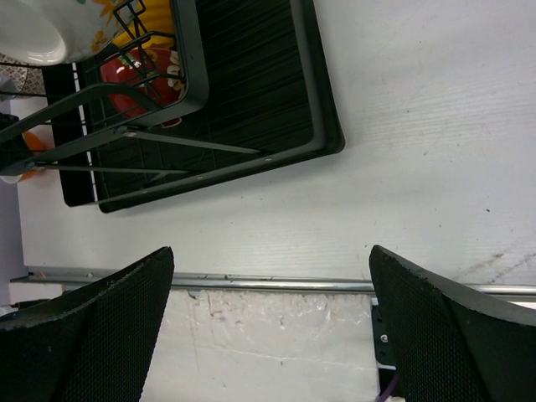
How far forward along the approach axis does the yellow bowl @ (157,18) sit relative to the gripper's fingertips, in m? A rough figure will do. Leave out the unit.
0.34

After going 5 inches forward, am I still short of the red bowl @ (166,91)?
yes

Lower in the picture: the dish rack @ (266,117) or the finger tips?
the finger tips

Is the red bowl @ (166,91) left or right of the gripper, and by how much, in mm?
left: 119

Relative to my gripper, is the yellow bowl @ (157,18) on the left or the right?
left

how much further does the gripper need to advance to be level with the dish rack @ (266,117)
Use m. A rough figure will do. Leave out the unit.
0.27

